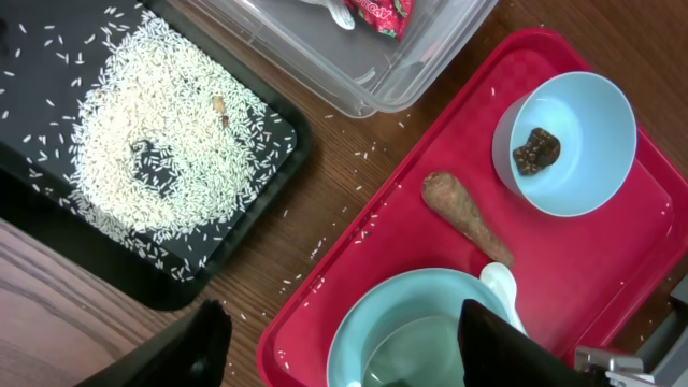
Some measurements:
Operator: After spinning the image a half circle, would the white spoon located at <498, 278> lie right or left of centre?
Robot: Left.
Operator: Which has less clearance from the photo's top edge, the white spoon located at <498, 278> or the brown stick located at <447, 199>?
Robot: The brown stick.
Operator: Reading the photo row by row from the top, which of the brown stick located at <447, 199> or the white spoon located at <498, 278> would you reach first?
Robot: The brown stick.
